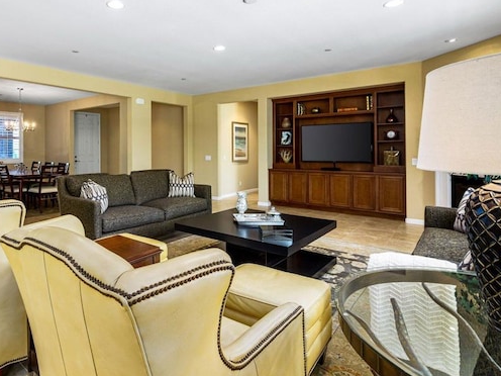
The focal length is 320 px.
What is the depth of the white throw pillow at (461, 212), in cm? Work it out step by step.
Edges: (468, 187), (459, 232)
Real span ≈ 37.6 cm
Span in the image = √((468 - 459)² + (232 - 187)²) = 46 px
Distance = focal length · real span / span in the image = 320 · 37.6 / 46 = 261.6 cm
